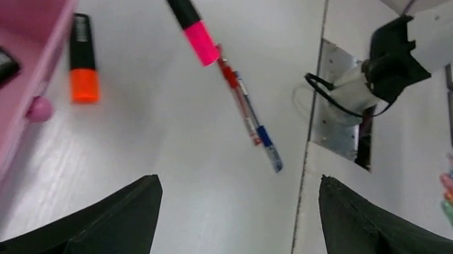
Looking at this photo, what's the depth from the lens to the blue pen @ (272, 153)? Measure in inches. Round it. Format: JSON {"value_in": 19}
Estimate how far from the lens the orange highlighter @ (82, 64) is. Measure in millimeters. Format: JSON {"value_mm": 378}
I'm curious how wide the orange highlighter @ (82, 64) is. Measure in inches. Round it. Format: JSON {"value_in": 1}
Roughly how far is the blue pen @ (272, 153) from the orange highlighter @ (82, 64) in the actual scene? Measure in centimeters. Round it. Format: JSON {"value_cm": 25}
